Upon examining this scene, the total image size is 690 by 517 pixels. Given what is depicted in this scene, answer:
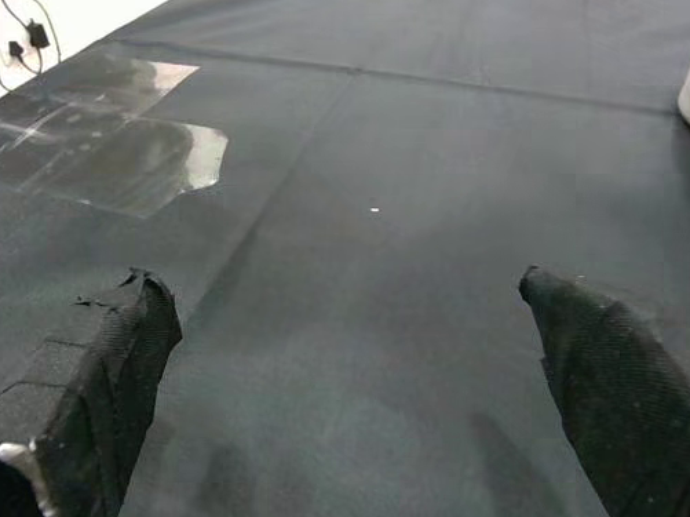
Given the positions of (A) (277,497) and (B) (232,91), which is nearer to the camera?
(A) (277,497)

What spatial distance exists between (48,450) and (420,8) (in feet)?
1.15

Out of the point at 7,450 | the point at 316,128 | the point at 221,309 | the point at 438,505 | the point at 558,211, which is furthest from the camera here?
the point at 316,128

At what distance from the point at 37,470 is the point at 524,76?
0.925 feet

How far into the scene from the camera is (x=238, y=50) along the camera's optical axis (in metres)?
0.31

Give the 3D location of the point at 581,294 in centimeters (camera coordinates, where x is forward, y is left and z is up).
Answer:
(9.0, -3.7, -0.6)

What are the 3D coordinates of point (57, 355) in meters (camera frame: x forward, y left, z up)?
(0.068, 0.036, -0.012)

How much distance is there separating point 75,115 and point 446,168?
182 millimetres

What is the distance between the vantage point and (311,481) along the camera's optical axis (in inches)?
5.29

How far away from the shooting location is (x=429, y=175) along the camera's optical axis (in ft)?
0.74

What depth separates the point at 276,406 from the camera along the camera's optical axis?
0.15 meters

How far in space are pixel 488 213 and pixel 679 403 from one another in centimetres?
14.4

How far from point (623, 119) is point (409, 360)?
0.549 ft

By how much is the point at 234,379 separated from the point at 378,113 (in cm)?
15.3

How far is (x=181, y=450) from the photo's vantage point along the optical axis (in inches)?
5.41

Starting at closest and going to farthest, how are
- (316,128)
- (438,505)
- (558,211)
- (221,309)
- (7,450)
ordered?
(7,450) → (438,505) → (221,309) → (558,211) → (316,128)

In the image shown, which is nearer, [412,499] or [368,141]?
[412,499]

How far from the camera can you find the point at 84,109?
0.27 m

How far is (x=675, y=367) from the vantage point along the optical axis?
69 mm

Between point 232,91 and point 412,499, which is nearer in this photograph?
point 412,499

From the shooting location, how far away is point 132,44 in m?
0.32

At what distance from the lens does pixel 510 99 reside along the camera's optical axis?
268 mm

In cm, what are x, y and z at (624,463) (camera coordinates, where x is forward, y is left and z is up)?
(7.8, -3.7, -2.7)
